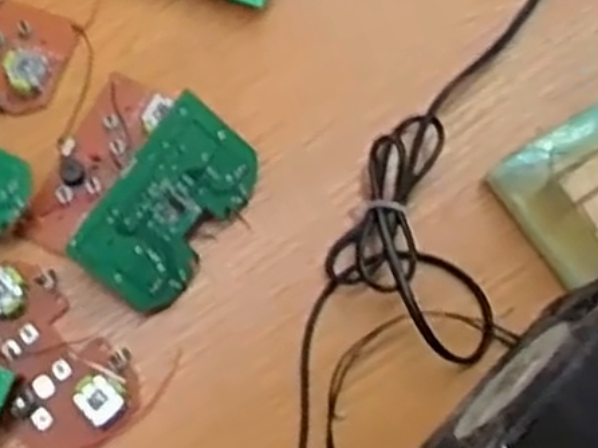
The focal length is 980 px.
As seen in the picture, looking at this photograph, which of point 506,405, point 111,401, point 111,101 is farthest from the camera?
point 111,101

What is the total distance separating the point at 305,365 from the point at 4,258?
0.146 m

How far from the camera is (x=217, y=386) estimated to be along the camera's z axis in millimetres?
438

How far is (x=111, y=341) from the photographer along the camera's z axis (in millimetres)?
439

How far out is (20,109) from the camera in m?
0.464

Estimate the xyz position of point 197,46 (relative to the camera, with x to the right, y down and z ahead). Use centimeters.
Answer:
(-5.0, -8.8, 48.2)

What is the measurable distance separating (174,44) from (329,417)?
19.5 centimetres

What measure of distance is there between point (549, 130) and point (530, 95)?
0.070 ft

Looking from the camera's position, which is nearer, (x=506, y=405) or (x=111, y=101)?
(x=506, y=405)

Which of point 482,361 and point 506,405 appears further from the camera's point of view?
point 482,361

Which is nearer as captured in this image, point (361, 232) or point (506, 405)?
point (506, 405)

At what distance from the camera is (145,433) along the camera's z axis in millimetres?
430

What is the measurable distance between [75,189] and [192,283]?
0.231 ft

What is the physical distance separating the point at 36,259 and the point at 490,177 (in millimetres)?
216

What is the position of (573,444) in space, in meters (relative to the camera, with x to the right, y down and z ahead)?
(0.089, 0.071, 0.326)

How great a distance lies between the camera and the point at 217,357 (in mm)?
442

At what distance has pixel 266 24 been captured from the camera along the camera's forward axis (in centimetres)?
48.4

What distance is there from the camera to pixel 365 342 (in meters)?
0.443

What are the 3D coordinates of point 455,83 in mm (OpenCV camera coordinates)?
(76, -69, 483)

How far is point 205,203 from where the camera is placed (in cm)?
44.7

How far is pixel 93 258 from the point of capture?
423 mm

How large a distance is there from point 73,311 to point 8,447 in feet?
0.212

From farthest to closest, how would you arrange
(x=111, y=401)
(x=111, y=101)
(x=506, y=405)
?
(x=111, y=101) > (x=111, y=401) > (x=506, y=405)
